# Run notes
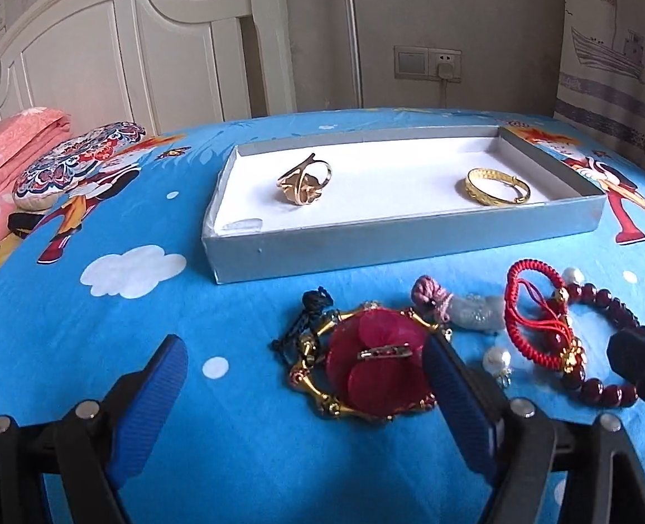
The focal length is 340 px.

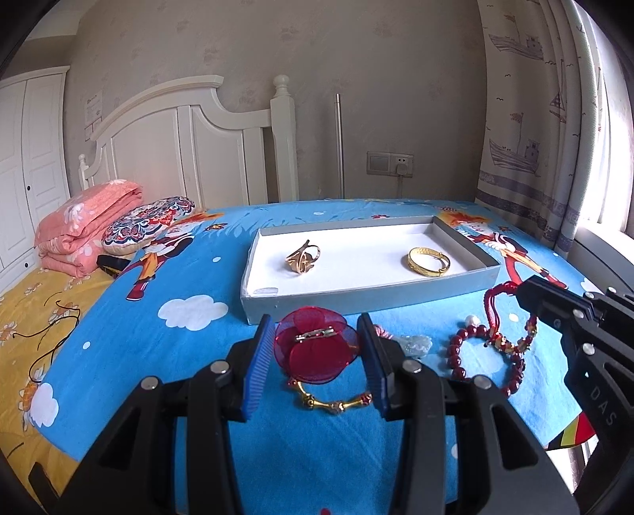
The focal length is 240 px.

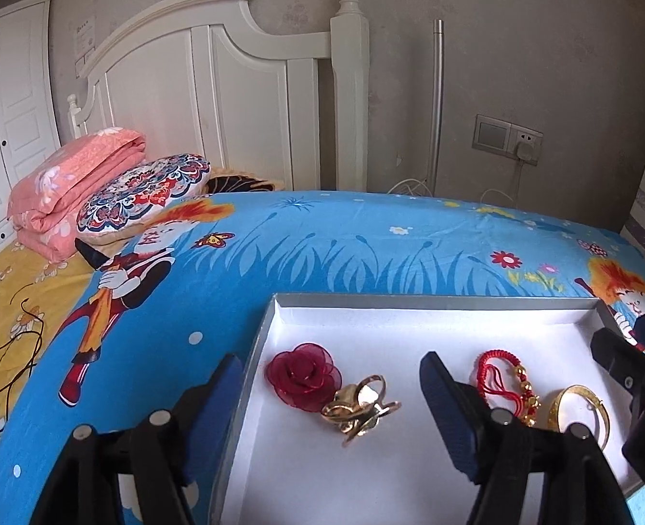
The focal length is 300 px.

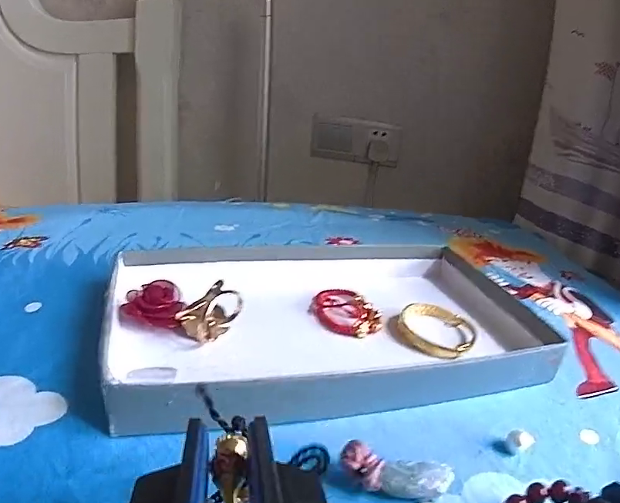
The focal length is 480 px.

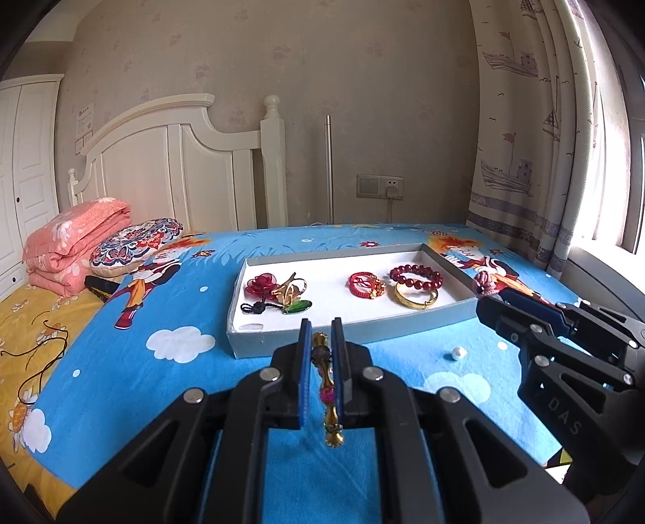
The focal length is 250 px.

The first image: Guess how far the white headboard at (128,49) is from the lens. The distance from the camera to the white headboard at (128,49) is 75.3 centimetres.
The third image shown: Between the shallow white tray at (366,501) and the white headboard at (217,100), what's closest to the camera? Checking the shallow white tray at (366,501) against the white headboard at (217,100), the one with less depth is the shallow white tray.
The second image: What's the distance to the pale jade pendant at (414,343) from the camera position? The distance from the camera to the pale jade pendant at (414,343) is 17.7 centimetres.
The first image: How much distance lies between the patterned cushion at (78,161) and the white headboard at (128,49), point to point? The segment joining the patterned cushion at (78,161) and the white headboard at (128,49) has a length of 46.7 centimetres.
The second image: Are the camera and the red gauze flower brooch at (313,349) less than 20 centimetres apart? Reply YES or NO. YES
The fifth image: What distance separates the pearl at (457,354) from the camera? The depth at the pearl at (457,354) is 20.1 centimetres.
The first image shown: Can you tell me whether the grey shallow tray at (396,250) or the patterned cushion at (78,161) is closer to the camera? When the grey shallow tray at (396,250) and the patterned cushion at (78,161) are compared by distance to the camera, the closer is the grey shallow tray.
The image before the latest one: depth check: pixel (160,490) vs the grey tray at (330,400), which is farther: Comparing the grey tray at (330,400) and pixel (160,490), the more distant object is the grey tray at (330,400).
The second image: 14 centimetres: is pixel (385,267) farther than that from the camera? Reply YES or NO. YES
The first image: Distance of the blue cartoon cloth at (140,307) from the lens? Seen from the camera, the blue cartoon cloth at (140,307) lies at a depth of 18.6 centimetres.
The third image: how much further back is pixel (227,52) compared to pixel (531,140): With pixel (531,140) set to zero depth, pixel (227,52) sits at 10.6 centimetres.
